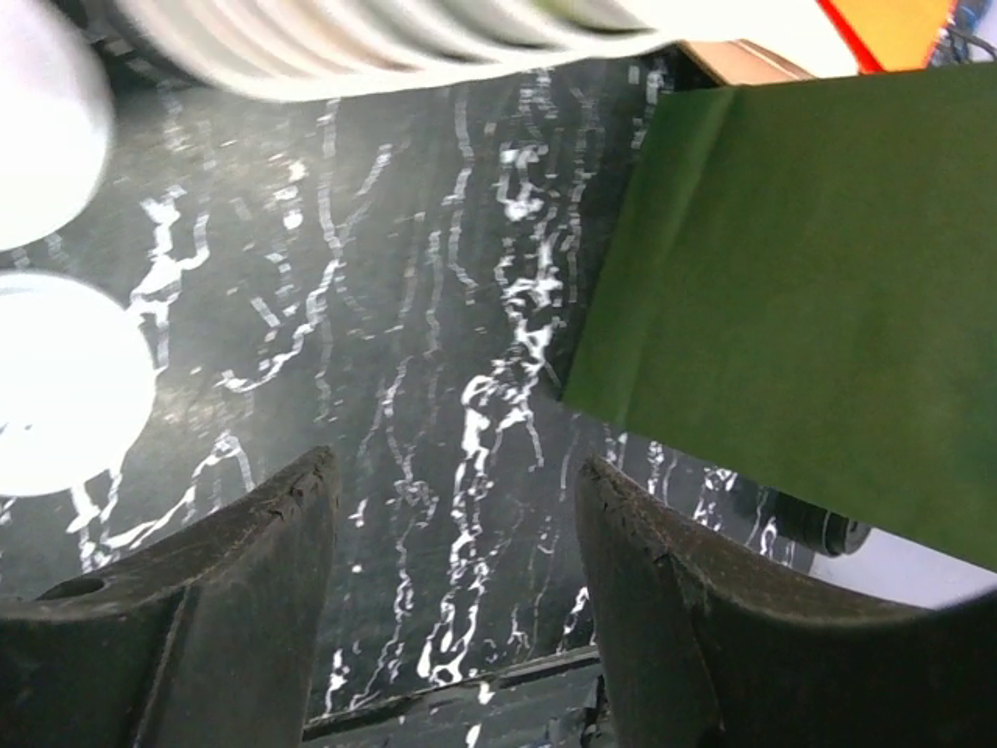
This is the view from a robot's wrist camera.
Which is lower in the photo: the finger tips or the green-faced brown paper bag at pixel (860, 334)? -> The finger tips are lower in the photo.
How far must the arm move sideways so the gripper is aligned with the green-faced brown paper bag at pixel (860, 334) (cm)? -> Maybe 18.2 centimeters right.
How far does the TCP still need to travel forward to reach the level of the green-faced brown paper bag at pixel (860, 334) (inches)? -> 5.1 inches ahead.
